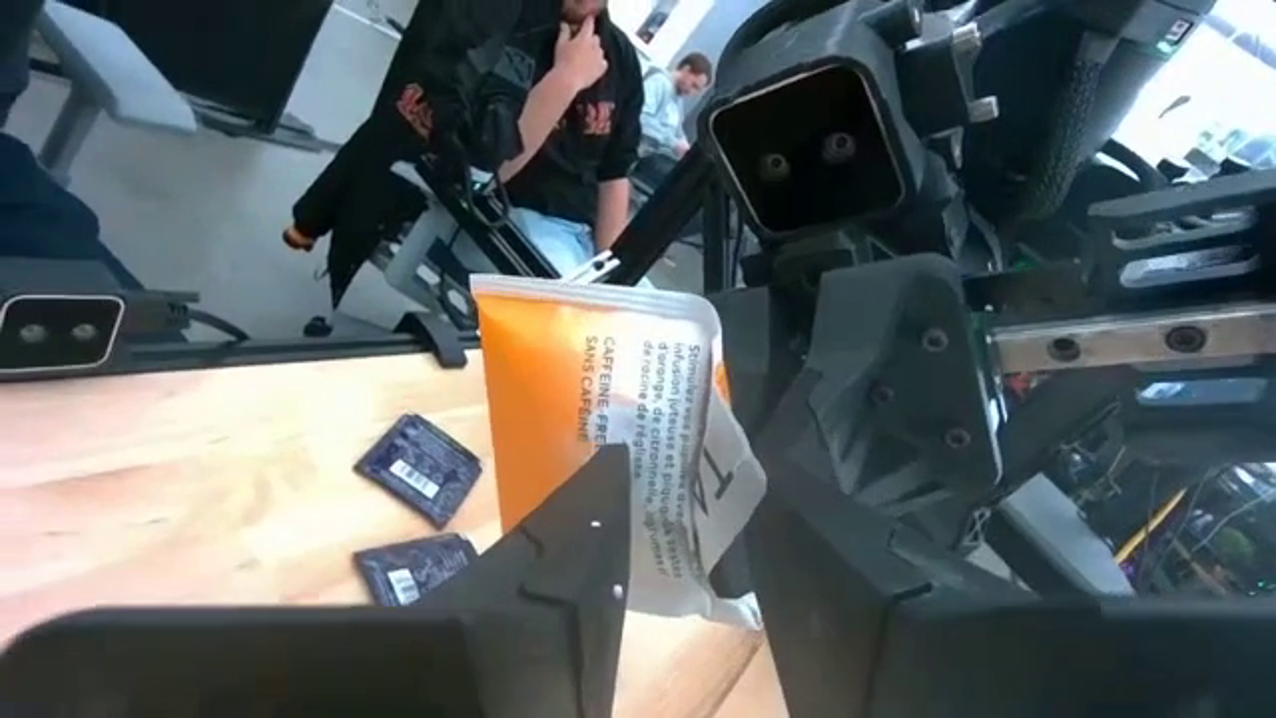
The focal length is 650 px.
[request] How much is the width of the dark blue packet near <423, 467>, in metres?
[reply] 0.063
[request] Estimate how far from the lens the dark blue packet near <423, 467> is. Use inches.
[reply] 16.2
